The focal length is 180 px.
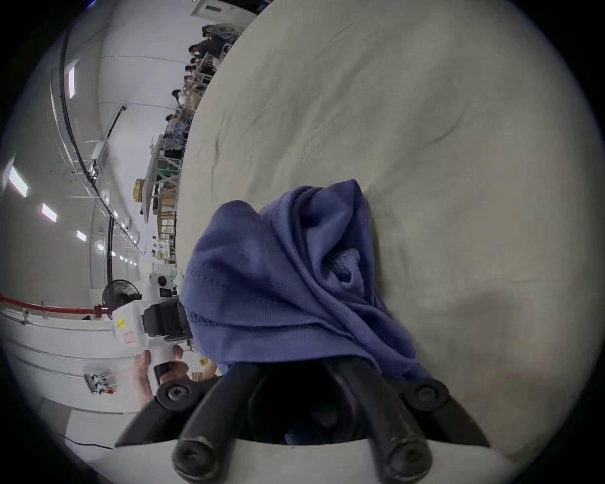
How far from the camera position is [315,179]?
116mm

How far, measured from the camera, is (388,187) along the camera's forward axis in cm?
8.2

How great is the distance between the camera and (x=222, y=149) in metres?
0.27

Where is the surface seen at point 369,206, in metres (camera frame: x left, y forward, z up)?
(-0.033, 0.083, 0.018)

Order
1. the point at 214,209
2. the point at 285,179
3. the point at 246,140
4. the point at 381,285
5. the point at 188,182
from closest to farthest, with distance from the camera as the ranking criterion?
the point at 381,285, the point at 285,179, the point at 246,140, the point at 214,209, the point at 188,182

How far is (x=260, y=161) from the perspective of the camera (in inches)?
6.48

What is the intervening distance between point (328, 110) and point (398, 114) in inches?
2.03

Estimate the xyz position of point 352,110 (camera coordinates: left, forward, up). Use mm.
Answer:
(-31, 90, 82)

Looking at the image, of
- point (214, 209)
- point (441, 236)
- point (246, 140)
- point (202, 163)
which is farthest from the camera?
point (202, 163)

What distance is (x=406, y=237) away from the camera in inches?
3.07

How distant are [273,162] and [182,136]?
278.16 inches

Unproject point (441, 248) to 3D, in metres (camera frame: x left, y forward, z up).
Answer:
(-0.063, 0.066, -0.003)

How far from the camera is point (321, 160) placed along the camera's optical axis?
0.360 ft

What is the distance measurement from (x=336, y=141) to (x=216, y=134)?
0.34m

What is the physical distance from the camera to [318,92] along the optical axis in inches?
4.25

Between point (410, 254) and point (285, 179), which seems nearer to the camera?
point (410, 254)

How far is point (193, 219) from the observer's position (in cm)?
43.4

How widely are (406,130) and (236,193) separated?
0.19 metres

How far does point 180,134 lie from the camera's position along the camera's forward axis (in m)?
4.41

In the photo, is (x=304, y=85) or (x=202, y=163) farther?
(x=202, y=163)

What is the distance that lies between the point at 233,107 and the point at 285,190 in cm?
26.1

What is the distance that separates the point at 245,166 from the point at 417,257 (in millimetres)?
193

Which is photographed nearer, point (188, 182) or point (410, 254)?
point (410, 254)
